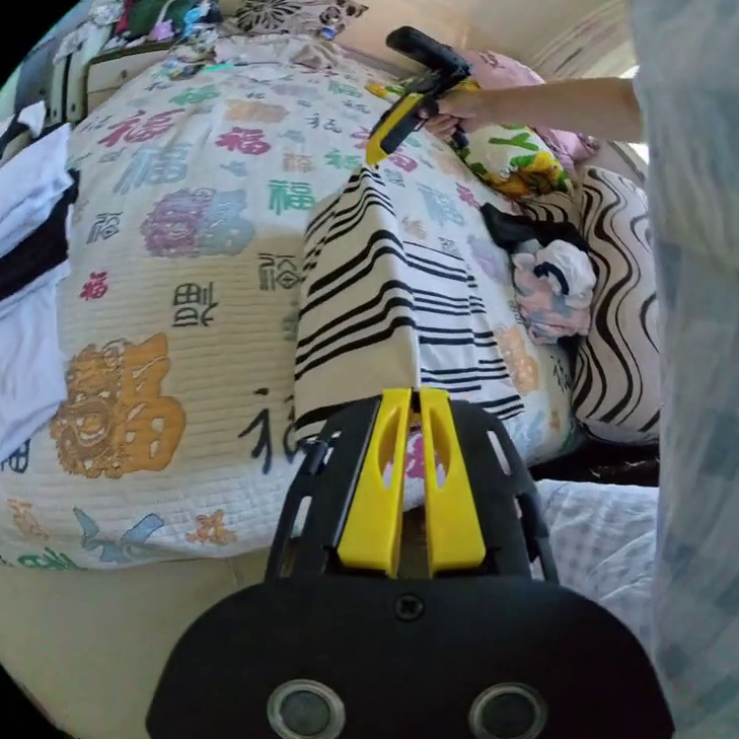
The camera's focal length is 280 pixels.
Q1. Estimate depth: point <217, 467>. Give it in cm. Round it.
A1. 30 centimeters

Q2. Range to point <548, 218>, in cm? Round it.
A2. 90 centimeters

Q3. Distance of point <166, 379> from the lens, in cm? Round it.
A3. 31 centimeters

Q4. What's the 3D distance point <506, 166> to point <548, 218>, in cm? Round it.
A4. 27 centimeters

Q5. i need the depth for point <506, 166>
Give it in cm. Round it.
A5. 83 centimeters

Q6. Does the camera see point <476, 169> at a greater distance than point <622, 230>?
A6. Yes

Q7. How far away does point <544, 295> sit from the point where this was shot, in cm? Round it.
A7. 64 centimeters

